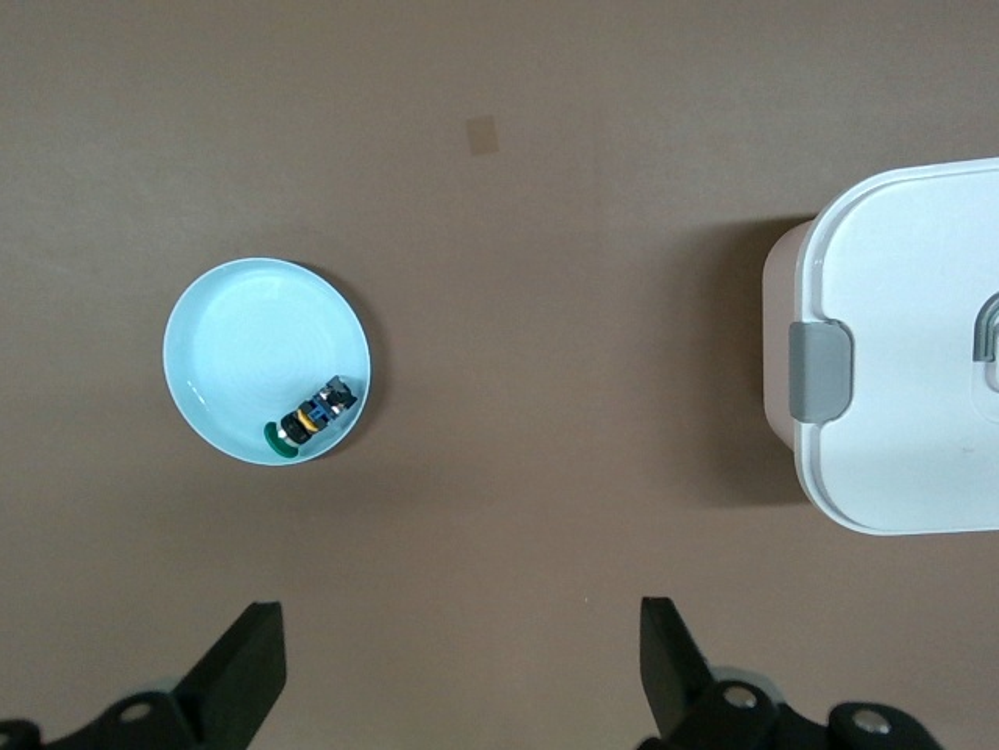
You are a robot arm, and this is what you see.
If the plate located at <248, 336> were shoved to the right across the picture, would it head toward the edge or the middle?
the middle

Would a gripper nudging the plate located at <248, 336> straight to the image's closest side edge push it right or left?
left

